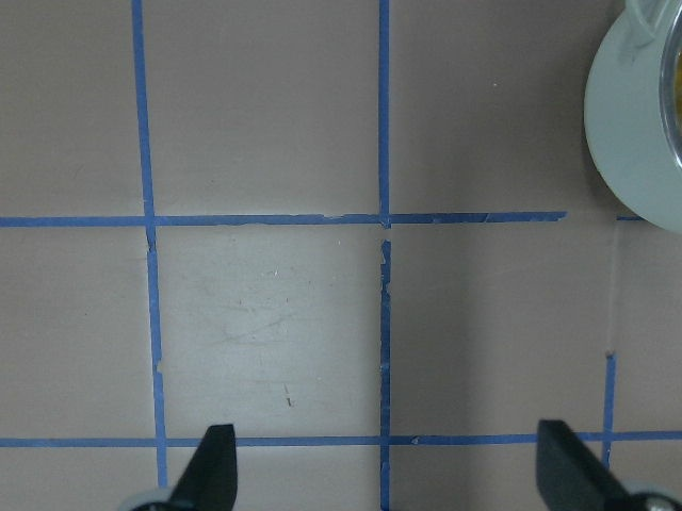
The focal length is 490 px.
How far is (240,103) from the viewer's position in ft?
1.594

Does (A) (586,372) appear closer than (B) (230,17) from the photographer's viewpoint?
No

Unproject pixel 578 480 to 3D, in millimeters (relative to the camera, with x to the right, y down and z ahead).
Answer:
(56, 55, 119)

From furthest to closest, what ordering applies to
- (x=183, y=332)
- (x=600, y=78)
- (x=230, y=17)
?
(x=183, y=332) → (x=230, y=17) → (x=600, y=78)

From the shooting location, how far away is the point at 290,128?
489mm

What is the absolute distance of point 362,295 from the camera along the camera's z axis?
0.511 metres

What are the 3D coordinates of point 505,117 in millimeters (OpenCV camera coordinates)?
(159, -136, 489)

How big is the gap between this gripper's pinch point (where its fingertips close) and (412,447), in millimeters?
407

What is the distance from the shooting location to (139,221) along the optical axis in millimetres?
500

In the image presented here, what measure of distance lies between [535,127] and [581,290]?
0.175 m

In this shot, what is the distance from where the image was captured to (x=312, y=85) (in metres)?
0.484

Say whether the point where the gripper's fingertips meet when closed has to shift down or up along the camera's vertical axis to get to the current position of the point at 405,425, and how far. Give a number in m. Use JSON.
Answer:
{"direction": "down", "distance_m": 0.125}

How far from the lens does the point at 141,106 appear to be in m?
0.486

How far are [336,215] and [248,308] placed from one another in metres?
0.132

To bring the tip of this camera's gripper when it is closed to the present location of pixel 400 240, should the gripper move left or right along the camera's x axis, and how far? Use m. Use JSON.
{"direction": "right", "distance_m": 0.044}

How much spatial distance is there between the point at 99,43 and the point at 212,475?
48.7cm

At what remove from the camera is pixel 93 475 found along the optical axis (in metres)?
0.535

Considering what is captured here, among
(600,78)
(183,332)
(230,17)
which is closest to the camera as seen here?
(600,78)

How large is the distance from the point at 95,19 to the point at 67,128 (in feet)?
0.355

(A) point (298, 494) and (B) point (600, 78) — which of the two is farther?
(A) point (298, 494)

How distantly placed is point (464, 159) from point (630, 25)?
0.173 metres

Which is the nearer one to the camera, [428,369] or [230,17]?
[230,17]

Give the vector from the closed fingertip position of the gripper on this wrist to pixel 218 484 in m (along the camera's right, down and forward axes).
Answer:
(-0.045, 0.001, -0.033)

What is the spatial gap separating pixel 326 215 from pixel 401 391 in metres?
0.203

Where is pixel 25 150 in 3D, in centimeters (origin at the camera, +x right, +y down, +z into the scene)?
(-32.0, -10.4, 49.0)

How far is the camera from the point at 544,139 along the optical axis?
492 mm

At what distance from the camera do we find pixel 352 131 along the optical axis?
0.490 meters
